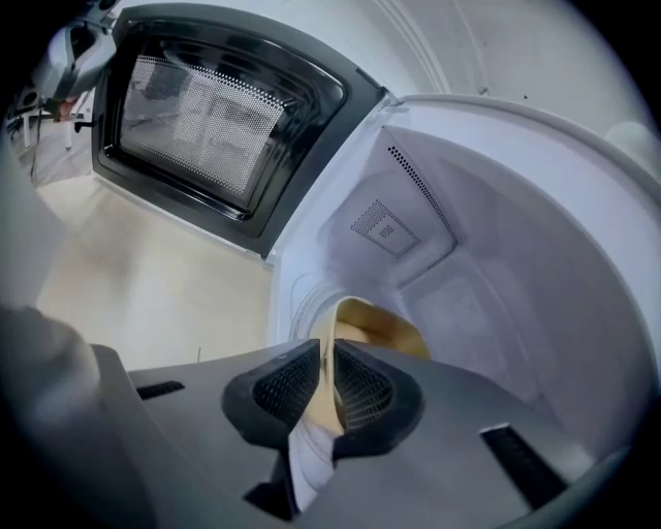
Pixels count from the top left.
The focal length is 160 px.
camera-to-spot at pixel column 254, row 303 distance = 19 centimetres
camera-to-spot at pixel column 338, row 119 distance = 11 centimetres
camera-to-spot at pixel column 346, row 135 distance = 12 centimetres
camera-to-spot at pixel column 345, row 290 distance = 24 centimetres
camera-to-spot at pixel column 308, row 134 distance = 12 centimetres
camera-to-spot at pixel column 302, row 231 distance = 19 centimetres
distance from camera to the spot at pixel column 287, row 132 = 12 centimetres
